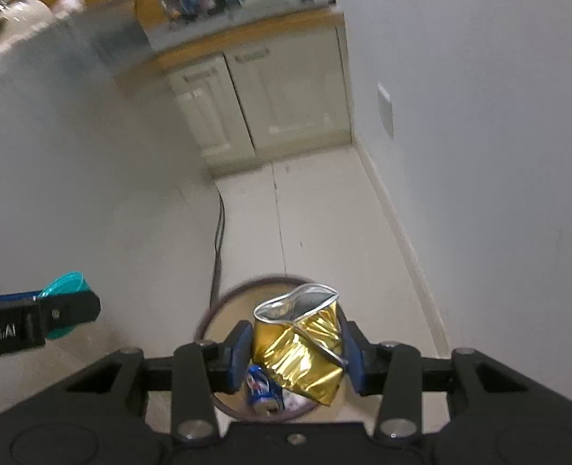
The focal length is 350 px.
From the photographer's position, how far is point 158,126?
2.556ft

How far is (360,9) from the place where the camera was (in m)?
0.68

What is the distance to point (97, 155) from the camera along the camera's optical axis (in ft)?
1.71

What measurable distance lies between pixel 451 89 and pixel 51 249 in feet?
1.86

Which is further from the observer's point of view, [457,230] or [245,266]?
[245,266]

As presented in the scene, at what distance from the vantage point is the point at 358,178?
1.09 metres

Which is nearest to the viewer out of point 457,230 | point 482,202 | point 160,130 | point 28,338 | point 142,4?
point 28,338

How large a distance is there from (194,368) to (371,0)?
2.454 feet

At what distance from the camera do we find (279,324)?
0.436 ft

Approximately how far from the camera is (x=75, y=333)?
1.263 ft

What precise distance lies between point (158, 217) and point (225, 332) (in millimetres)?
288

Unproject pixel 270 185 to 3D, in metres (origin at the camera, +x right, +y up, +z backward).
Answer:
(-0.052, 0.160, -1.165)

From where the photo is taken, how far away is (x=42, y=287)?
0.34 meters

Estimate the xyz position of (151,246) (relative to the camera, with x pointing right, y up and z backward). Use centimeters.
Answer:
(-26.3, -2.6, -64.2)

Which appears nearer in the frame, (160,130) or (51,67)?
(51,67)

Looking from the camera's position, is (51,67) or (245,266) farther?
(245,266)

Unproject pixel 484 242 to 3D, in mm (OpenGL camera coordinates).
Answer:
(268, -12, -414)

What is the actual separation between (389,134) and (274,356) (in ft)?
2.44

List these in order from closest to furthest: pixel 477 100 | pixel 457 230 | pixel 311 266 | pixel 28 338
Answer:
pixel 28 338, pixel 477 100, pixel 457 230, pixel 311 266

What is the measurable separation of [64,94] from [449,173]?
2.036 ft

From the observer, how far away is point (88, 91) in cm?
50.8

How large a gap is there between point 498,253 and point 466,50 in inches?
9.98

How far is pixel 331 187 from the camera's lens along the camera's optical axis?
1.09 metres
